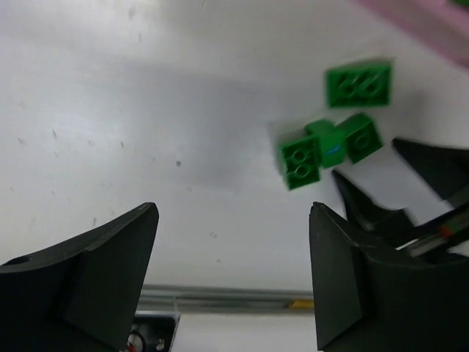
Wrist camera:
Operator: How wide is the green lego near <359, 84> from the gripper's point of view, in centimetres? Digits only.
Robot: 3.3
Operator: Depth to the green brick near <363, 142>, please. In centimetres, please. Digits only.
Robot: 25.5
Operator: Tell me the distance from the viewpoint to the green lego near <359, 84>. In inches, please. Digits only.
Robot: 9.0
